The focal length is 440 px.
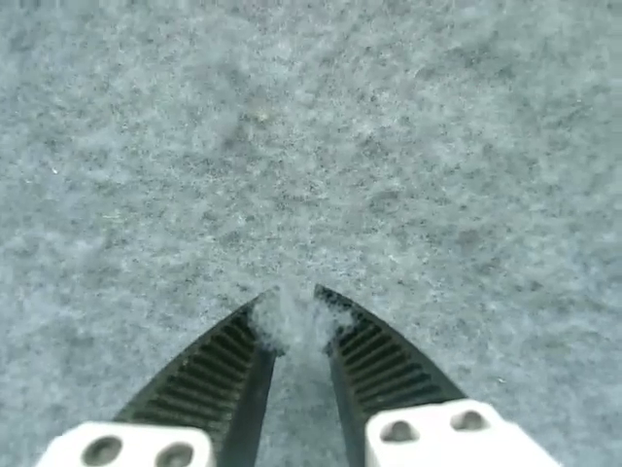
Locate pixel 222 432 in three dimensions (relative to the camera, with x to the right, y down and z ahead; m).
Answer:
(-0.016, 0.036, 0.081)

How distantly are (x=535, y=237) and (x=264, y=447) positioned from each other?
0.10m

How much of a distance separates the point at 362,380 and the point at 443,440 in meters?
0.03

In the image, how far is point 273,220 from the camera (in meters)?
0.14

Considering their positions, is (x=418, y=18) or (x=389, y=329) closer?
(x=389, y=329)

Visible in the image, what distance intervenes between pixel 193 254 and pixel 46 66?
85mm

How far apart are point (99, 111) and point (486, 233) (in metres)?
0.13

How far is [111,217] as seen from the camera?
144 millimetres

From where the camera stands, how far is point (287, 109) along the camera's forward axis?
5.62 inches

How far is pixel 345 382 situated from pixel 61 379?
0.10 m

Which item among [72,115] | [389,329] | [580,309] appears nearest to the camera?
[389,329]

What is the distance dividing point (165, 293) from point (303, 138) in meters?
0.07

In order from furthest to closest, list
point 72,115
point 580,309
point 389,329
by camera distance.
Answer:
1. point 72,115
2. point 580,309
3. point 389,329

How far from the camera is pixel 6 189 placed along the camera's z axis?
0.488 feet

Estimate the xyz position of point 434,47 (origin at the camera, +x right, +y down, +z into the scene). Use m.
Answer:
(0.039, -0.060, 0.140)

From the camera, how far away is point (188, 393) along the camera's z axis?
0.299ft

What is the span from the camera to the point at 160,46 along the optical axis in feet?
0.49

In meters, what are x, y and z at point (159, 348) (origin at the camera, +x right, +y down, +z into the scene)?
(-0.048, 0.036, 0.139)

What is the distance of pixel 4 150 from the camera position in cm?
15.0

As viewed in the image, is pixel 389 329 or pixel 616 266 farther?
pixel 616 266

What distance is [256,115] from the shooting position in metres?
0.14

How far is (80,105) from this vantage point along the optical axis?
14.9 cm
